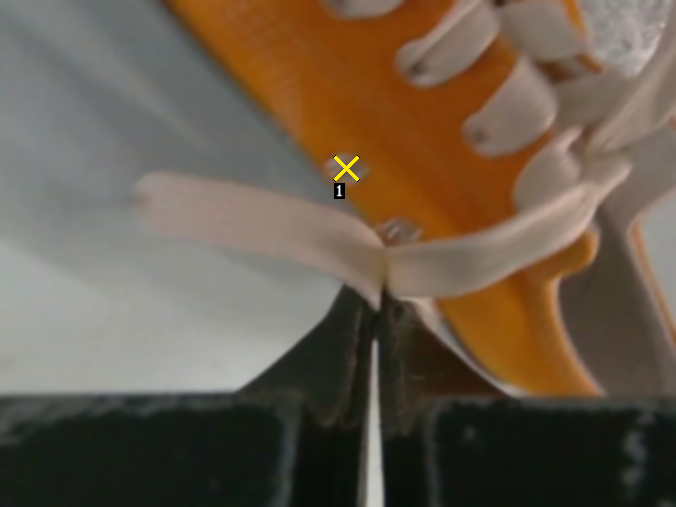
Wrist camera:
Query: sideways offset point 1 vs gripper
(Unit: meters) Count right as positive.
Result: -0.006
